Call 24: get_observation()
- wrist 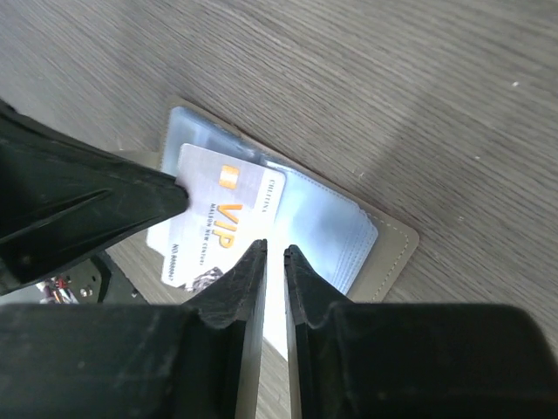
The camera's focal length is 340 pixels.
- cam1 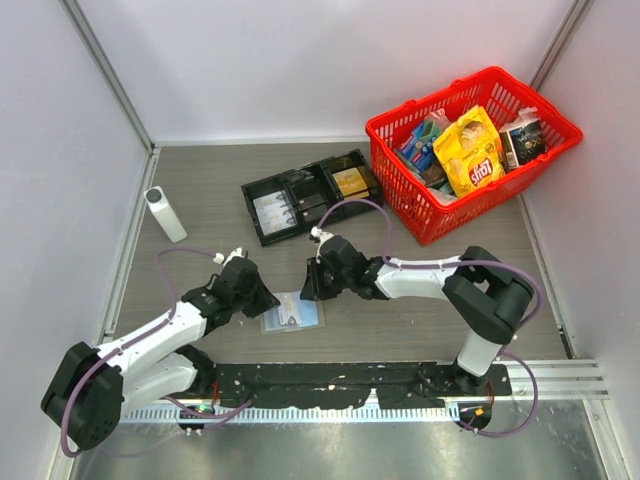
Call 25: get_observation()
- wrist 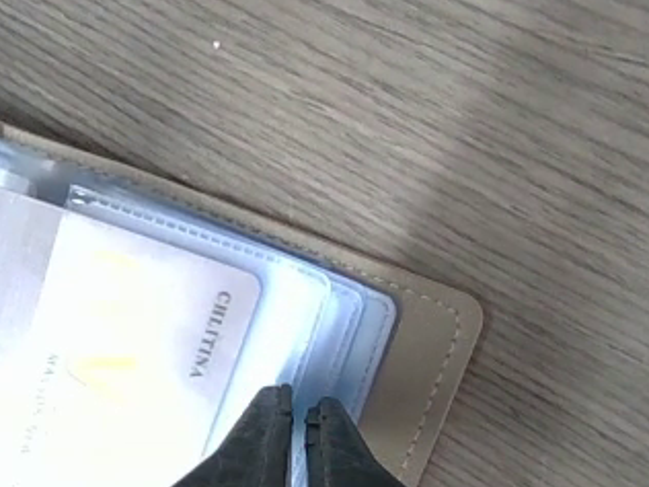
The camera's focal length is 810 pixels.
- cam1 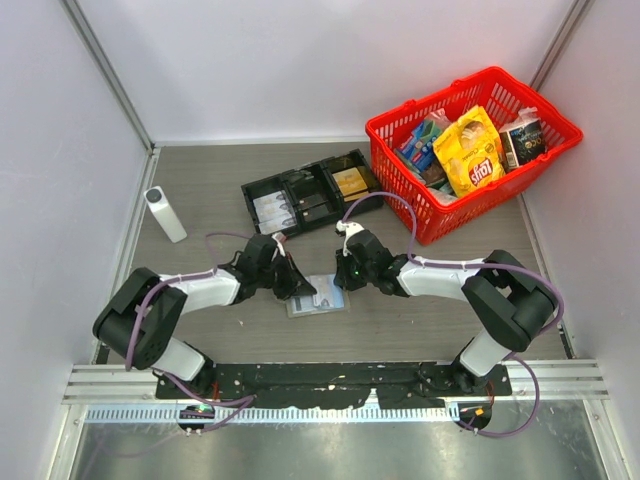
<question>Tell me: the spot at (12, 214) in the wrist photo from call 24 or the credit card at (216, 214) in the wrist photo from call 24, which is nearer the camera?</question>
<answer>The spot at (12, 214) in the wrist photo from call 24</answer>
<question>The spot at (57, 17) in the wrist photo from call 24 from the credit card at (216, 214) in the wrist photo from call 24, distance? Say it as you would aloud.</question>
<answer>Twenty-two centimetres</answer>
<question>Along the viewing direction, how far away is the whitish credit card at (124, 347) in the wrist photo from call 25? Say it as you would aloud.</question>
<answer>Fifteen centimetres</answer>
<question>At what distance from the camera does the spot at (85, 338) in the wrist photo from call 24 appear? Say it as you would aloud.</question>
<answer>Three centimetres</answer>
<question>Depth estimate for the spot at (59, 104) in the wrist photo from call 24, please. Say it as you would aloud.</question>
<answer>Twenty-nine centimetres</answer>
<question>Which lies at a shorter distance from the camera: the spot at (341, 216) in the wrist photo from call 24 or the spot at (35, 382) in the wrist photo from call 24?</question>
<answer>The spot at (35, 382) in the wrist photo from call 24</answer>
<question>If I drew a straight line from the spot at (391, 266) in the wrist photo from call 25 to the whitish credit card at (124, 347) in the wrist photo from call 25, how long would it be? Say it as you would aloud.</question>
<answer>Five centimetres</answer>
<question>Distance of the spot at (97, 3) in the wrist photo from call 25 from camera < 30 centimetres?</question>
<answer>Yes</answer>
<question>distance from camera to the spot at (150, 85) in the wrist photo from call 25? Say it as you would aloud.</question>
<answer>Sixteen centimetres</answer>
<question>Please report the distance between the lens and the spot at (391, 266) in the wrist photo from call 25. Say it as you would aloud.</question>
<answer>Fifteen centimetres</answer>
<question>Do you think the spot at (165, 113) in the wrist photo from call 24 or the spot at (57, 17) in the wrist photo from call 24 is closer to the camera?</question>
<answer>The spot at (165, 113) in the wrist photo from call 24</answer>
